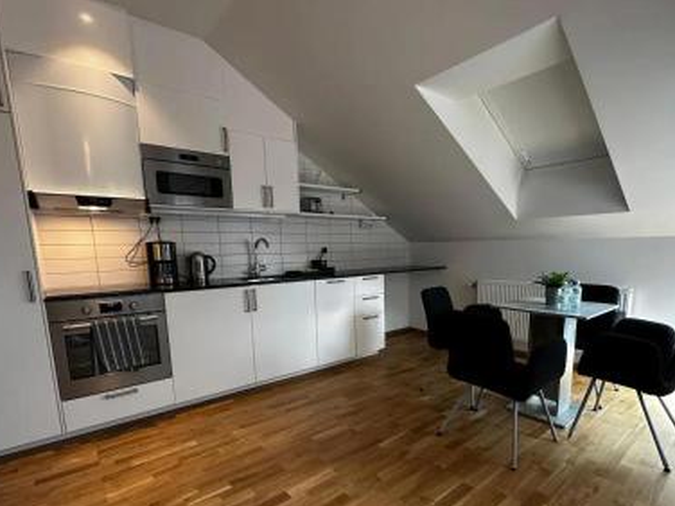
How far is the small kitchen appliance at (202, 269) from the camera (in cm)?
307.9
